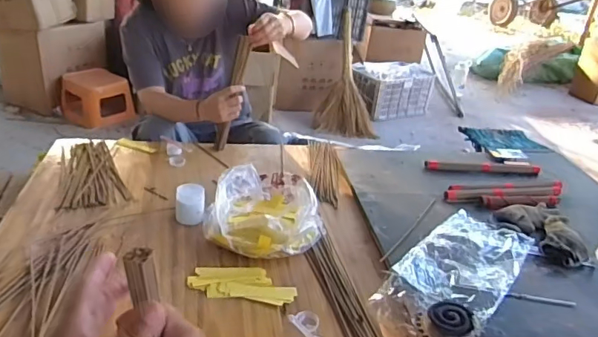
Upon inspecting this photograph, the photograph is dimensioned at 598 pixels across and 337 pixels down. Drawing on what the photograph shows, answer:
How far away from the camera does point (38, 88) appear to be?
86.43 inches

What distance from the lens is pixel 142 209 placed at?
96.2 cm

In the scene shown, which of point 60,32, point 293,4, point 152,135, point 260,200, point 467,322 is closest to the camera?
point 467,322

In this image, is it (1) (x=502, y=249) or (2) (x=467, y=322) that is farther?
(1) (x=502, y=249)

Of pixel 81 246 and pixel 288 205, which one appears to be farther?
pixel 288 205

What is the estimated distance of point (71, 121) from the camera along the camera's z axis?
219.6 cm

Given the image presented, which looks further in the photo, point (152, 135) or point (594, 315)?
point (152, 135)

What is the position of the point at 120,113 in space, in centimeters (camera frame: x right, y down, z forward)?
(-86.0, -26.7, 229.1)

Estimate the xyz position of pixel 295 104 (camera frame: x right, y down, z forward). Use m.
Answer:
(-0.019, -0.363, 2.691)

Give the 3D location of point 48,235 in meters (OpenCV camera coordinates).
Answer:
(-0.446, 0.120, 0.847)

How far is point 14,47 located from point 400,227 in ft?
6.60

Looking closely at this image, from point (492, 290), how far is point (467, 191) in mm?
346

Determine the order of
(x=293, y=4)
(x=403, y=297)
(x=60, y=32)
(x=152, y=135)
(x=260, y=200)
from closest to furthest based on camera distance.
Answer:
1. (x=403, y=297)
2. (x=260, y=200)
3. (x=152, y=135)
4. (x=60, y=32)
5. (x=293, y=4)

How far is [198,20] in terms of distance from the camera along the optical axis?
4.284ft

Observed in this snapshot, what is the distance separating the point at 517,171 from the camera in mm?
1279

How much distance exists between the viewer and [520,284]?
844 mm

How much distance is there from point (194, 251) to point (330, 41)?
1822mm

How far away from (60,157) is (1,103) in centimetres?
149.0

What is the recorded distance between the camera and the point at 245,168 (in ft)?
3.26

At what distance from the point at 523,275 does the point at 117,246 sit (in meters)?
0.73

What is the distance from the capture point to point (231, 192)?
0.97m

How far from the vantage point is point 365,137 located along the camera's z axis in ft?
7.96

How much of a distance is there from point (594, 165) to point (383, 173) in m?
1.90
